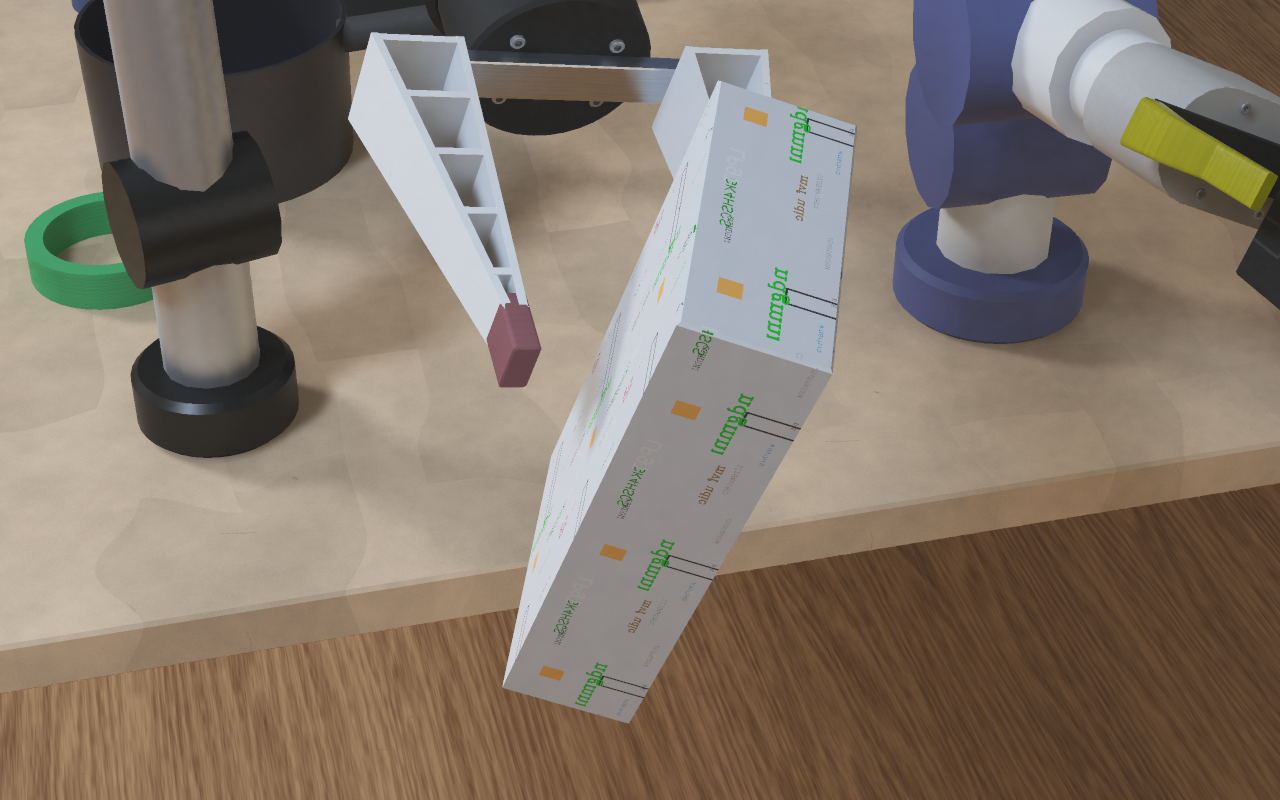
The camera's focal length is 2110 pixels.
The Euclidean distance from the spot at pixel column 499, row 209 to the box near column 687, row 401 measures 12.0 centimeters.
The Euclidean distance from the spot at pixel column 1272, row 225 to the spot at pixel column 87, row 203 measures 74.0 centimeters.
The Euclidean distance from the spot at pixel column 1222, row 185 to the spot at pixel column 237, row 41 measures 81.1 centimeters.
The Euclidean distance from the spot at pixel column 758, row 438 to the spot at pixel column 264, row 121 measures 82.0 centimeters.
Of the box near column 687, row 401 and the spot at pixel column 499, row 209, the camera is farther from the spot at pixel column 499, row 209.
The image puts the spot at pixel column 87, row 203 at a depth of 128.1 centimeters.
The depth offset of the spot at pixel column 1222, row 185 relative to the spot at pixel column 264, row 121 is -48.4 centimeters.
